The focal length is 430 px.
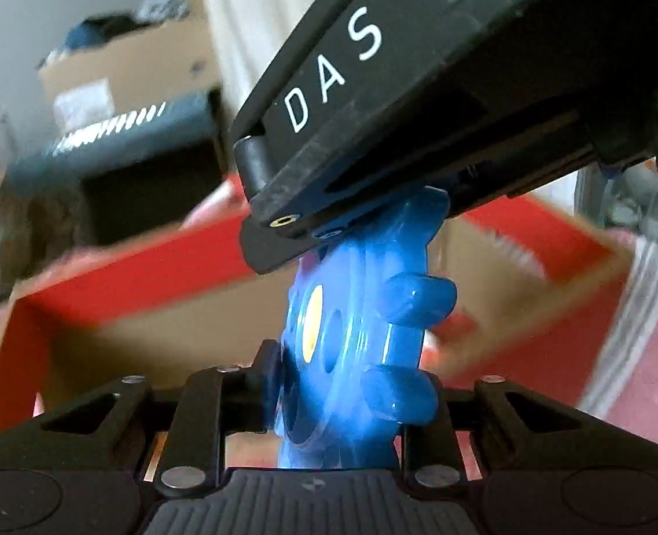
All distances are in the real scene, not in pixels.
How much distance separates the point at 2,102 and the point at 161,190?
20.68 inches

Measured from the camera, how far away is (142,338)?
1.456ft

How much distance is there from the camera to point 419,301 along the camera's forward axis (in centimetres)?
7.8

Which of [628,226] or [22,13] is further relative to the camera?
[628,226]

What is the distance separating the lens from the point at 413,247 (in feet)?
0.279

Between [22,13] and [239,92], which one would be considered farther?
[22,13]

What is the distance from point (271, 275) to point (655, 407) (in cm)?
50.1

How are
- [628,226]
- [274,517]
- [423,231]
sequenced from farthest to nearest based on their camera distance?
[628,226] > [423,231] > [274,517]

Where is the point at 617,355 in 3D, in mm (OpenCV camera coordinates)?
(388, 123, 481)

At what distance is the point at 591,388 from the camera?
17.89 inches

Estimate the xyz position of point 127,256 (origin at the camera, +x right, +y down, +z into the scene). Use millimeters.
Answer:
(-200, -10, 397)

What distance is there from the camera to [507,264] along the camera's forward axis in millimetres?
452

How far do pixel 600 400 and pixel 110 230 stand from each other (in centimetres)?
81.5

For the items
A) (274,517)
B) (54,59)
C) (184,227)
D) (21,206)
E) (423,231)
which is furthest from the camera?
(21,206)

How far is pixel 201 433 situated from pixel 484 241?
45.5 cm

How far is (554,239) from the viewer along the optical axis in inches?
14.12

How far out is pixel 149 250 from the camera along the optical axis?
1.324 feet

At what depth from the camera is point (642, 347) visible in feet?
1.561

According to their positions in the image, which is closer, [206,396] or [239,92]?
[206,396]

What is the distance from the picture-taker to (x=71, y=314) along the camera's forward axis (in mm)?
396

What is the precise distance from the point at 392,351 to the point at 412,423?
0.048 ft

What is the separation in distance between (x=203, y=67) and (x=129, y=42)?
126mm

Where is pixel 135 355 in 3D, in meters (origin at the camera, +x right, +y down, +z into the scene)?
(-0.218, 0.102, 0.450)
